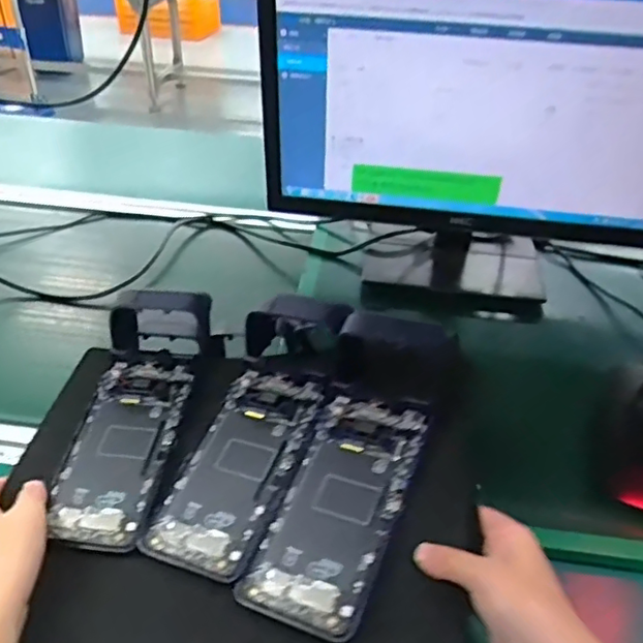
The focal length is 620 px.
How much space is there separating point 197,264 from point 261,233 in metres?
0.104

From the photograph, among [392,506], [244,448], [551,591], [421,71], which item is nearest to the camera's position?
[551,591]

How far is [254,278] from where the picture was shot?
0.786 meters

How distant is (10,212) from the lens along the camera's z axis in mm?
890

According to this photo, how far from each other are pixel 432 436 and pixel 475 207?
1.217 ft

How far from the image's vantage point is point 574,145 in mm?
915

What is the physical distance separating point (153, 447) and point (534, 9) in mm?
472

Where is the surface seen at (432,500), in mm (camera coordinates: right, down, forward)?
(72, 116, 402)

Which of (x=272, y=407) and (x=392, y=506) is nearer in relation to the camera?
(x=392, y=506)

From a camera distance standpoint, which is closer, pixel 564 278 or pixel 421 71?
pixel 564 278

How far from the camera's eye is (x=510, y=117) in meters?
0.990

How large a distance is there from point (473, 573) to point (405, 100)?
97.3 cm

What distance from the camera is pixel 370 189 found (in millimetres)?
715

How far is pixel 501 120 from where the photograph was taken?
101.5cm

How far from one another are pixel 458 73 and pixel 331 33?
475mm

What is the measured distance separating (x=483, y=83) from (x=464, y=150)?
0.709 feet

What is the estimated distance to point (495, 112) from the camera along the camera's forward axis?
101.9 centimetres

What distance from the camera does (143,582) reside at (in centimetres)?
39.9

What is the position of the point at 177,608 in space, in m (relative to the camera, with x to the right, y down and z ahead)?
(-0.090, 0.179, 0.385)

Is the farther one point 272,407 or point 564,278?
point 564,278

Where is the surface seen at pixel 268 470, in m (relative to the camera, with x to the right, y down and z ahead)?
(-0.037, 0.105, 0.436)

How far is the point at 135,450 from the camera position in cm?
47.0

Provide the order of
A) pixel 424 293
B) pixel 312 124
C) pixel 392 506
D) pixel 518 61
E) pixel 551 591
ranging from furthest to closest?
pixel 518 61
pixel 424 293
pixel 312 124
pixel 392 506
pixel 551 591
